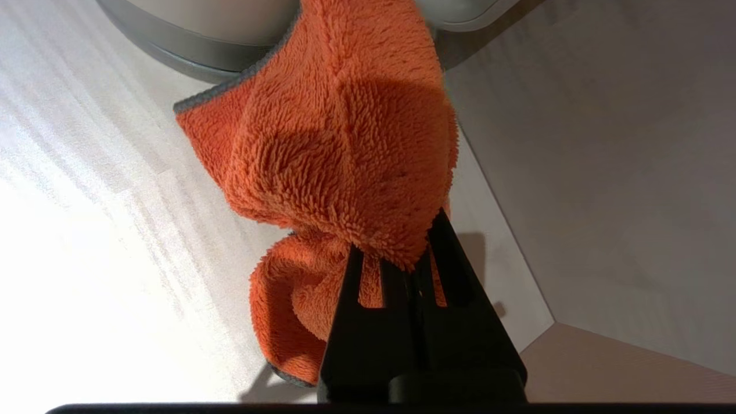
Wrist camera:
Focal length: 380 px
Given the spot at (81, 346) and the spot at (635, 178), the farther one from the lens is the spot at (81, 346).
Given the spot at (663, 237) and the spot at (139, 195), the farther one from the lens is the spot at (139, 195).
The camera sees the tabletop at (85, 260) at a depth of 18cm.
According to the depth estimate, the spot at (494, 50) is 18cm from the camera.
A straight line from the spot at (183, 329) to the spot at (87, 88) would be 13cm long.
